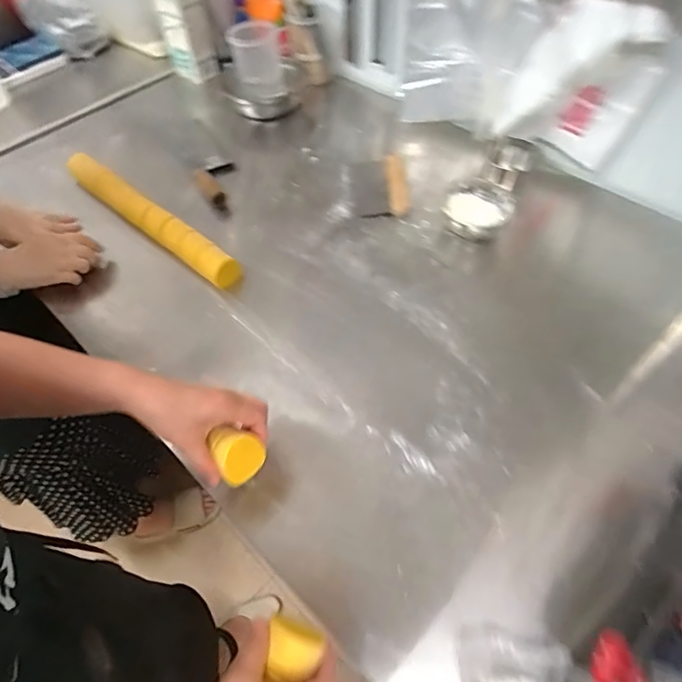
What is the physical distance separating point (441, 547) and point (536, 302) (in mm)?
383

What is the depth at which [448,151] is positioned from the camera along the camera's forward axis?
2.951 ft

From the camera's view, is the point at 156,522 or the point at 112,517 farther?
the point at 156,522

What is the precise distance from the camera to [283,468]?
555mm

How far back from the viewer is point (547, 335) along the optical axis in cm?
64.4

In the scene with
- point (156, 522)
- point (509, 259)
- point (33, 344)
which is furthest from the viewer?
point (156, 522)

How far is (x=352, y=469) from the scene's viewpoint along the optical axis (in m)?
0.550

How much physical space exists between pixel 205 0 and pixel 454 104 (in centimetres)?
59.0

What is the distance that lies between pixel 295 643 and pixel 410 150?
87.5 centimetres

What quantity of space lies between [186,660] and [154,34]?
1298mm

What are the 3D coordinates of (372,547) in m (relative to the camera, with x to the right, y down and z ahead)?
(0.035, 0.227, 0.504)

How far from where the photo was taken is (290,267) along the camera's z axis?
2.415ft

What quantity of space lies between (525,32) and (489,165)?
19.4 centimetres

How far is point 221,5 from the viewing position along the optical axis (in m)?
1.015

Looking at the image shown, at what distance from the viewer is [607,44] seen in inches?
24.40

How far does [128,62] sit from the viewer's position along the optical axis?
120.7 centimetres

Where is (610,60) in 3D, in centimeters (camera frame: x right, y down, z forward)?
(37.0, -38.5, 62.9)

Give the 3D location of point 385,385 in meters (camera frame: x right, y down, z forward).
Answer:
(0.060, 0.060, 0.617)

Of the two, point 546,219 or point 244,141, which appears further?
point 244,141

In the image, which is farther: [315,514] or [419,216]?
[419,216]

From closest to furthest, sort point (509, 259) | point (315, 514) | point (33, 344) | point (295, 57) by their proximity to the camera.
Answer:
point (33, 344)
point (315, 514)
point (509, 259)
point (295, 57)

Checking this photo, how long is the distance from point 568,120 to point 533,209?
0.145 m

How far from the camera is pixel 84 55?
114.3cm
